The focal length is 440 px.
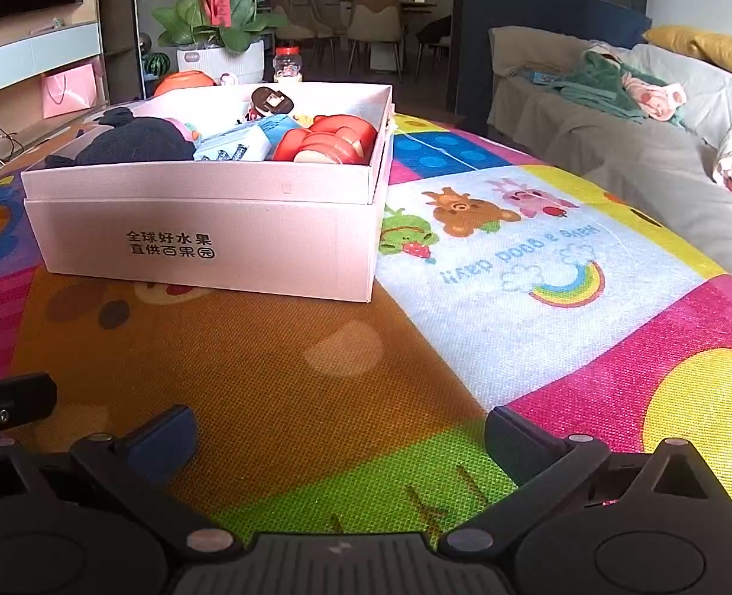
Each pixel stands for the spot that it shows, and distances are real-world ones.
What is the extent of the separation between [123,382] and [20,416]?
49mm

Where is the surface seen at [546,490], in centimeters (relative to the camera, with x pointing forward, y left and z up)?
(6.8, -3.2, -3.4)

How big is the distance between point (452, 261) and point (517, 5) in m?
2.02

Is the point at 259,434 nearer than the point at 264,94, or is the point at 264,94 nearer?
the point at 259,434

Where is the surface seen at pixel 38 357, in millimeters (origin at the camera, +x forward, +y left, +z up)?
(168, 157, -28)

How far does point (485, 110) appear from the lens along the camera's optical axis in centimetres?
193.9

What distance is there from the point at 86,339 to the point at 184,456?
0.11 meters

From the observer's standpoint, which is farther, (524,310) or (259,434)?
(524,310)

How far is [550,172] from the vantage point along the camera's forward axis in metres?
0.37

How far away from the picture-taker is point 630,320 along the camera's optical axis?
0.20 meters

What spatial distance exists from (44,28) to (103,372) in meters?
2.50

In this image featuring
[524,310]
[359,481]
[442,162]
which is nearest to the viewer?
[359,481]

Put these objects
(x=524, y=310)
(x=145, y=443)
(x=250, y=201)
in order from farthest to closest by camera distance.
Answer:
(x=524, y=310), (x=250, y=201), (x=145, y=443)

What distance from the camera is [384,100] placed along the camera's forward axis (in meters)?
0.32

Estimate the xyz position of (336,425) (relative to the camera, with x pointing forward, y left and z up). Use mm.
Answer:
(154, 10, -46)

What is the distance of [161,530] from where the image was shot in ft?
0.18

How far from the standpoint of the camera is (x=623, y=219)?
0.29 meters

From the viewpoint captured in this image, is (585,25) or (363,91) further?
(585,25)

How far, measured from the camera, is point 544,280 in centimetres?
22.8

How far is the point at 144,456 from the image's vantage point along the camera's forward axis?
0.09 metres

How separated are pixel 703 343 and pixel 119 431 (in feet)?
0.92

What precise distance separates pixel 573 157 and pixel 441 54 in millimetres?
3139

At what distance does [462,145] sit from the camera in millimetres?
404
